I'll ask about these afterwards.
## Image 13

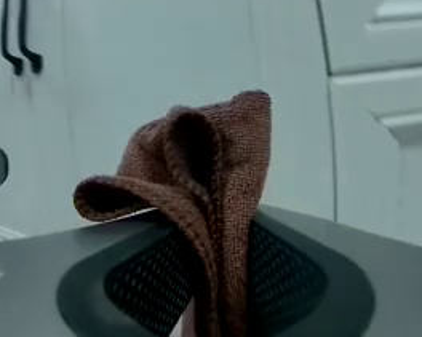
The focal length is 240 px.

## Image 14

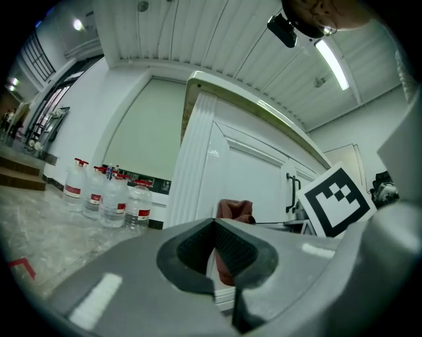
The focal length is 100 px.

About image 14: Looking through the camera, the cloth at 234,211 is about 0.16 metres away.
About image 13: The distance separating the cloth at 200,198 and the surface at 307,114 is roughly 0.11 metres.
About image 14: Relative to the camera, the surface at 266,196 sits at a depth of 0.23 metres.
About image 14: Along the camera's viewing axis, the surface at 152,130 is 1.30 metres out.
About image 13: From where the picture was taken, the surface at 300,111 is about 0.17 metres away.
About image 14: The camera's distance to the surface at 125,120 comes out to 1.20 metres.
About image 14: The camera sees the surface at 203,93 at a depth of 0.23 metres.
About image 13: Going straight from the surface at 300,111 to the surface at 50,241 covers 0.16 metres.
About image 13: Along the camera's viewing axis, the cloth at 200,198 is 0.09 metres out.
